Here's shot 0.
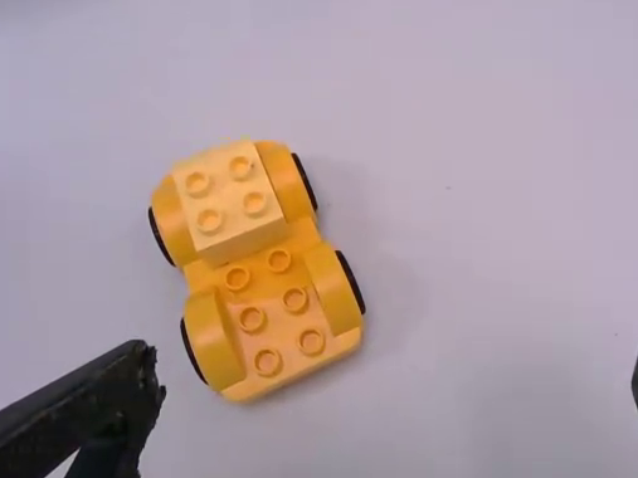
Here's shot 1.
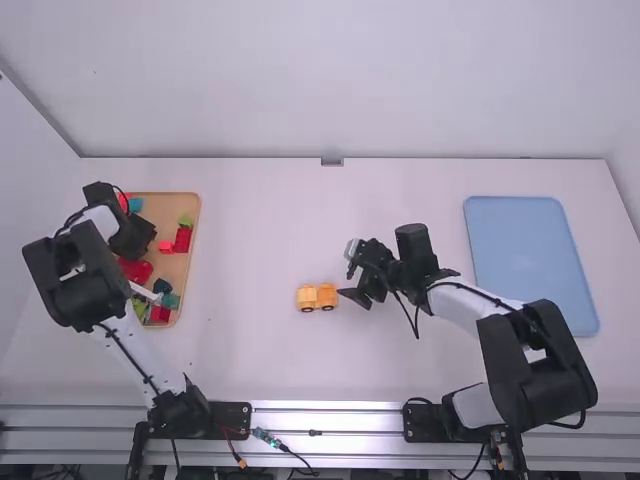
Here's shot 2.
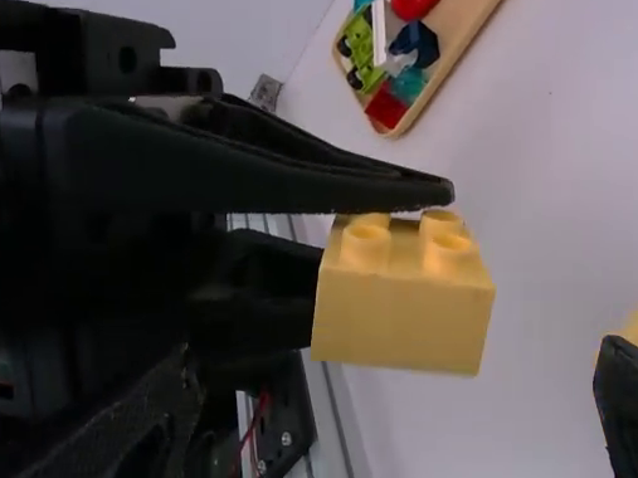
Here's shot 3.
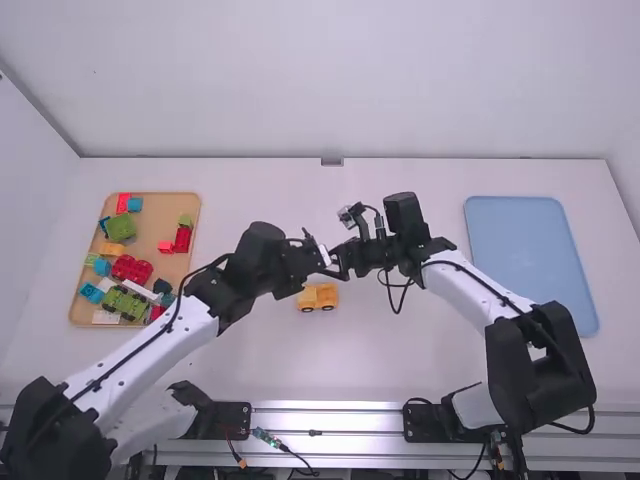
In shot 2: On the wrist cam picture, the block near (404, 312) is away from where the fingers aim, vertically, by 12 millimeters up.
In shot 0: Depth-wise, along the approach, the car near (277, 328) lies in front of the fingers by 62 millimeters.
